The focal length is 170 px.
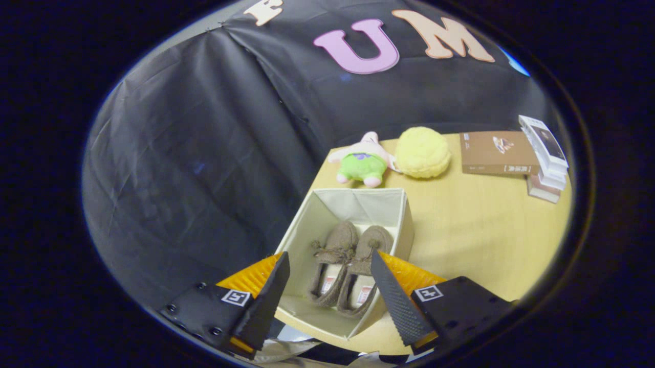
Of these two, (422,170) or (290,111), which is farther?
(290,111)

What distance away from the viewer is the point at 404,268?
104mm

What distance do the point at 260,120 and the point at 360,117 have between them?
479 millimetres

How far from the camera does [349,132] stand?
80.7cm

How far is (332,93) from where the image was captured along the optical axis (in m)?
0.660

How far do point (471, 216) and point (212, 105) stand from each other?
1020mm

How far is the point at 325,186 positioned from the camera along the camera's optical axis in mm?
633

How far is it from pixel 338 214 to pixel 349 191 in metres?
0.103

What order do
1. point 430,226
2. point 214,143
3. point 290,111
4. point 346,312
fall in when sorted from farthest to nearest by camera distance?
point 290,111 → point 214,143 → point 430,226 → point 346,312

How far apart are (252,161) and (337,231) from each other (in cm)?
56.8

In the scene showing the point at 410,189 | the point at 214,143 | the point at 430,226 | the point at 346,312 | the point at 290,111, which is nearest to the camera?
the point at 346,312

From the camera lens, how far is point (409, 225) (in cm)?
26.9

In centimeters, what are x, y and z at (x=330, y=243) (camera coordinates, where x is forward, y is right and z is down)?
(35.0, -0.3, 13.3)

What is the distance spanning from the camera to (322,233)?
0.362 meters

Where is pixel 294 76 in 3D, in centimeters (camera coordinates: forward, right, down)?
(61.2, -17.9, -62.6)

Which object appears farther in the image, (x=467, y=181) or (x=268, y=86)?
(x=268, y=86)

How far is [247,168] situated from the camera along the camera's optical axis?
27.22 inches

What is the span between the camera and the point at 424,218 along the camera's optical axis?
0.363 meters

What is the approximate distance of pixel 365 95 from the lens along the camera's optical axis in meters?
0.620

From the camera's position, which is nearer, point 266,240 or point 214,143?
point 214,143

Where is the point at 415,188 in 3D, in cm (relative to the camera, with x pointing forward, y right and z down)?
(42.7, 23.4, -0.7)

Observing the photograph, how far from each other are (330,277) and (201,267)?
622 millimetres

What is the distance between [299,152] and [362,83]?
522mm
